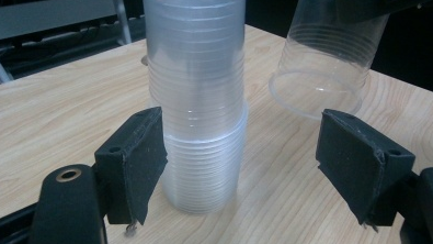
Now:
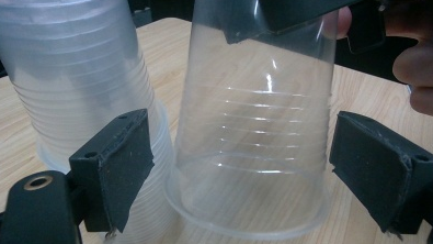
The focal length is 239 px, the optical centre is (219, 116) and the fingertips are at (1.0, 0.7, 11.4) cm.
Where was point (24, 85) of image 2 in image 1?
[159, 62]
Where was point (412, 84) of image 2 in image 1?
out of view
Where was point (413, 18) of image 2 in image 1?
out of view
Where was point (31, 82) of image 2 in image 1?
[165, 61]
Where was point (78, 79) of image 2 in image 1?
[196, 64]
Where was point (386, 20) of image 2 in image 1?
out of view
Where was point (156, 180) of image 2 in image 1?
[223, 163]
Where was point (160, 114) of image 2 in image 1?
[243, 107]
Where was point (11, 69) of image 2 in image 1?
[154, 49]
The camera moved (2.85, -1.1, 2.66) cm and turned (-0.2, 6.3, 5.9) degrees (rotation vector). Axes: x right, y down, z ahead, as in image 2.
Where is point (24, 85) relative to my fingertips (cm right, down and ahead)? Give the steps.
In image 1: (159, 62)
Lens distortion: small
Without the rotation = (159, 62) rotated by (0.2, -6.3, -5.9) degrees = (125, 67)
Parallax in x = 125 - 24 = 101 px
Pixels from centre = 125 - 219 = -94 px
Depth = (focal length * move right - pixels from centre * move ahead) / parallax = (239 * 2.85 - (-94) * 2.66) / 101 = (681.15 - (-250.04)) / 101 = 931.19 / 101 = 9.2 cm
Right of the camera = (x - centre x) * depth / focal length = (24 - 219) * 9.2 / 239 = -7.5 cm
Down from the camera = (y - centre y) * depth / focal length = (85 - 116) * 9.2 / 239 = -1.2 cm
Offset = (right, down, depth) - fingertips = (-7.5, -1.2, 9.2) - (1.0, 0.7, 11.4) = (-8.5, -1.9, -2.2) cm
Would closing now pinch that exact spot? no
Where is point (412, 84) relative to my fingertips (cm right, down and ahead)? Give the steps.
In image 1: out of view, so can't triangulate
Estimated depth: about 10.7 cm
Right of the camera: about 8.8 cm
Down from the camera: about -1.5 cm
Offset = (right, down, depth) - fingertips = (8.8, -1.5, 10.7) - (1.0, 0.7, 11.4) = (7.8, -2.2, -0.7) cm
Would closing now pinch that exact spot? no
